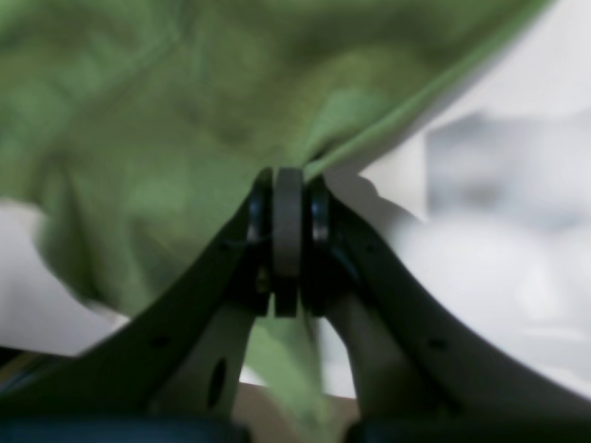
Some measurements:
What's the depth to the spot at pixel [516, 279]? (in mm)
143 millimeters.
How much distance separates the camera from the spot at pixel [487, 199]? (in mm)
139 millimeters.
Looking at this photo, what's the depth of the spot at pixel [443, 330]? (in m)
0.060 meters.
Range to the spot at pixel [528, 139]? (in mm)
128 millimeters.
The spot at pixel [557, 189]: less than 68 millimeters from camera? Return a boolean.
False
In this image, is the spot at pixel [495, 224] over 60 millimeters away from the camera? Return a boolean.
True
